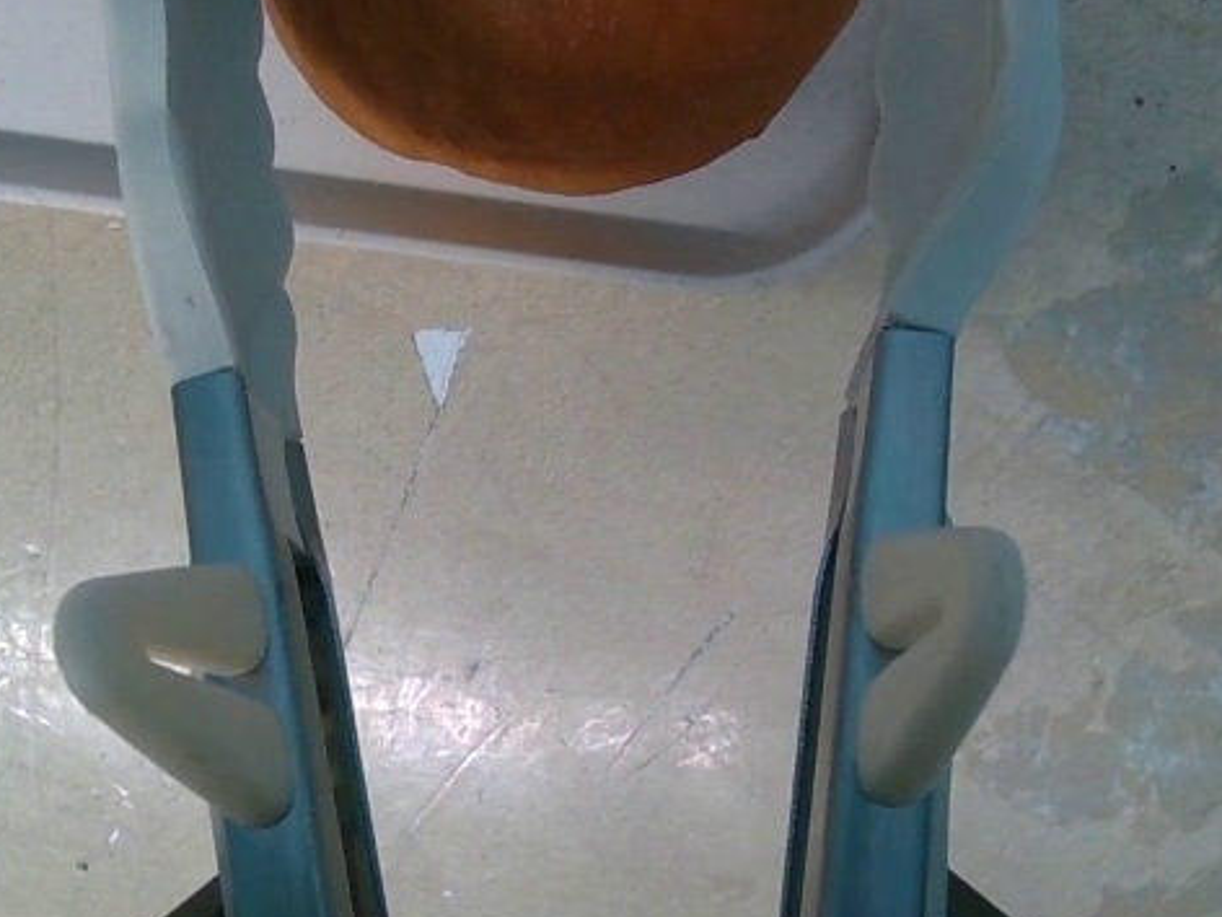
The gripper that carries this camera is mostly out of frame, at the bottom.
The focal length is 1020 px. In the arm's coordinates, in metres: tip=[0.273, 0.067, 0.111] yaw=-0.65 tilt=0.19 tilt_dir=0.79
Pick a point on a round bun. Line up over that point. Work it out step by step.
Round bun: at (565, 45)
Spot straight below the gripper: (568, 563)
Gap right in the picture: about 0.000 m
Gap up in the picture: about 0.082 m
Picture right, in the arm's axes = (cos(yaw), sin(yaw)) = (cos(-0.65), sin(-0.65)) = (0.796, -0.605)
Picture up, in the arm's axes = (-sin(yaw), cos(yaw)) = (0.605, 0.796)
Move = gap right * picture right + gap up * picture up = 0.000 * (0.796, -0.605) + 0.082 * (0.605, 0.796) = (0.050, 0.065) m
New position = tip + move = (0.273, 0.067) + (0.050, 0.065) = (0.323, 0.132) m
Length of the move = sqrt(0.050^2 + 0.065^2) = 0.082 m
Lined up before moving (within 0.02 m)? 0.082 >= 0.02, so no
